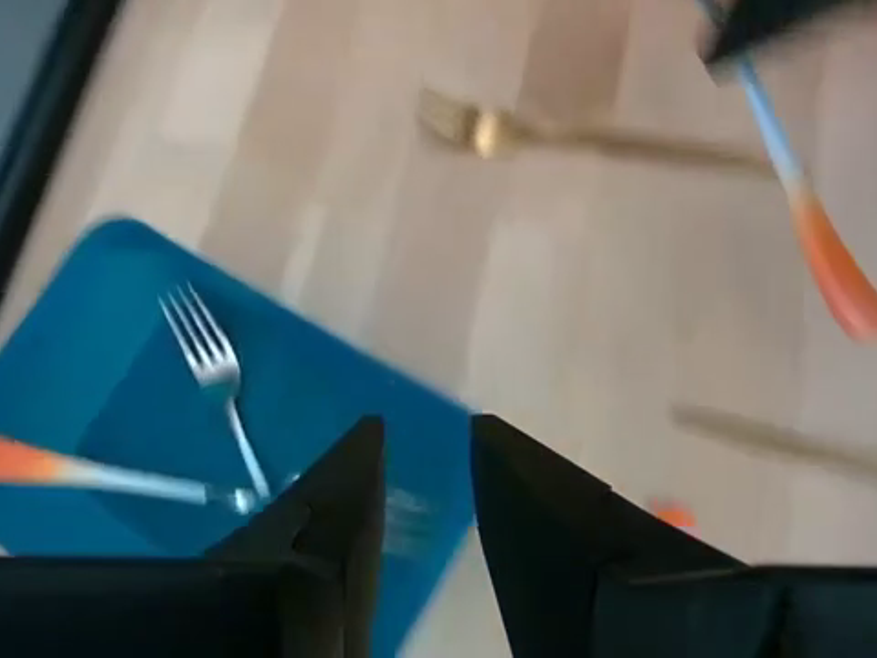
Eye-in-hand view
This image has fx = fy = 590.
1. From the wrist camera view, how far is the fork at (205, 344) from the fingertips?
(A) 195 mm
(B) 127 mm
(A)
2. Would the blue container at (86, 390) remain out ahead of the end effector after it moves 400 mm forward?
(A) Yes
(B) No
(B)
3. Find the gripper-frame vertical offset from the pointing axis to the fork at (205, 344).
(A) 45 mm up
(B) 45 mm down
(B)
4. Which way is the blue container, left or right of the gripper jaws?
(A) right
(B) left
(B)
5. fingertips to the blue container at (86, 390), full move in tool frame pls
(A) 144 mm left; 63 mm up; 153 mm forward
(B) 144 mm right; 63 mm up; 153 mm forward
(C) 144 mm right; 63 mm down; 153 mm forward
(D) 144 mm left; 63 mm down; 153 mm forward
(D)
